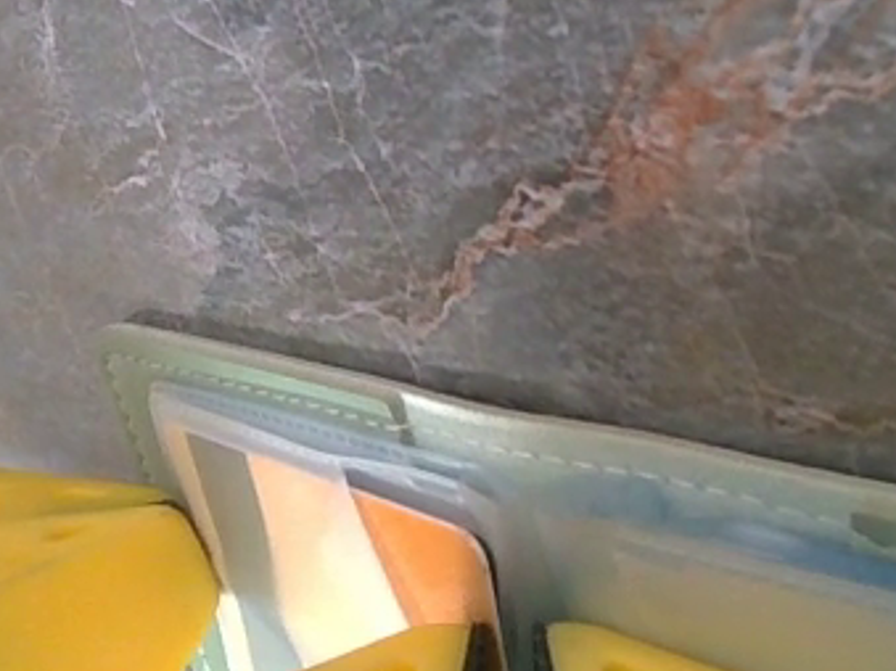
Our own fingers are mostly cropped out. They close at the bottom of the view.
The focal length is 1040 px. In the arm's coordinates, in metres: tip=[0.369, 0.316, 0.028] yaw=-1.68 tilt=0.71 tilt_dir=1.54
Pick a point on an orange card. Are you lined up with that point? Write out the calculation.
Orange card: pixel (424, 566)
Where the gripper would land if lowered straight down: (514, 665)
Offset right in the picture ≈ -0.012 m
Offset up in the picture ≈ 0.005 m
Picture right, in the arm's axes = (cos(yaw), sin(yaw)) = (cos(-1.68), sin(-1.68)) = (-0.109, -0.994)
Picture up, in the arm's axes = (-sin(yaw), cos(yaw)) = (0.994, -0.109)
Move = offset right × picture right + offset up × picture up = -0.012 × (-0.109, -0.994) + 0.005 × (0.994, -0.109) = (0.006, 0.011) m
Goal = tip + move = (0.369, 0.316) + (0.006, 0.011) = (0.375, 0.327) m
Distance to move = √(0.006² + 0.011²) = 0.013 m
Lined up (within 0.02 m)? 0.013 < 0.02, so yes
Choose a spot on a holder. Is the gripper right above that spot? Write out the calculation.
Holder: pixel (762, 495)
Where the gripper would land if lowered straight down: (514, 665)
Offset right in the picture ≈ 0.017 m
Offset up in the picture ≈ 0.025 m
Picture right, in the arm's axes = (cos(yaw), sin(yaw)) = (cos(-1.68), sin(-1.68)) = (-0.109, -0.994)
Picture up, in the arm's axes = (-sin(yaw), cos(yaw)) = (0.994, -0.109)
Move = offset right × picture right + offset up × picture up = 0.017 × (-0.109, -0.994) + 0.025 × (0.994, -0.109) = (0.023, -0.020) m
Goal = tip + move = (0.369, 0.316) + (0.023, -0.020) = (0.392, 0.296) m
Distance to move = √(0.023² + (-0.020)²) = 0.030 m
Lined up (within 0.02 m)? 0.030 ≥ 0.02, so no
